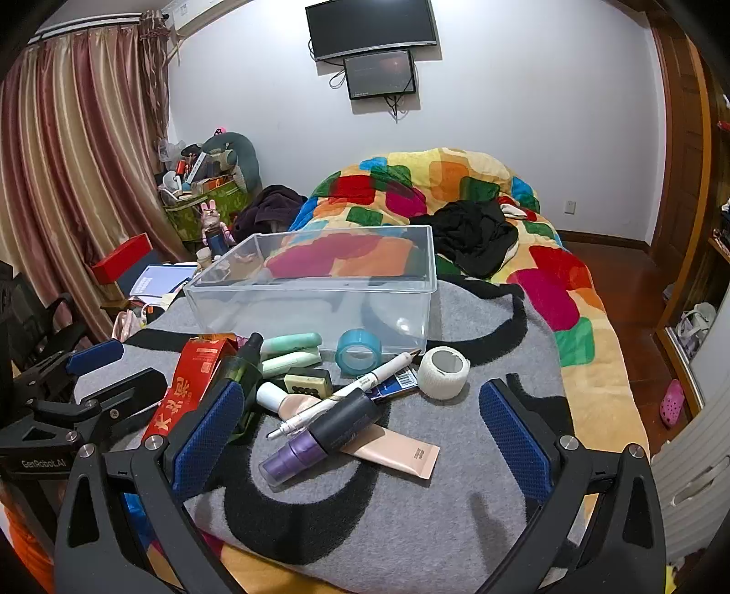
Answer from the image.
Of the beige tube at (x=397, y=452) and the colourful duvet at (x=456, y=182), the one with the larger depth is the colourful duvet.
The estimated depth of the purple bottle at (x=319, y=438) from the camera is 158 mm.
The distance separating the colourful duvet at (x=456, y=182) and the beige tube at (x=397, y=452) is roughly 884 mm.
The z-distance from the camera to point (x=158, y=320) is 355 mm.
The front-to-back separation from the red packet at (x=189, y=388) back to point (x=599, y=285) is 946 mm.
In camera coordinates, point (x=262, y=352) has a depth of 263 mm.
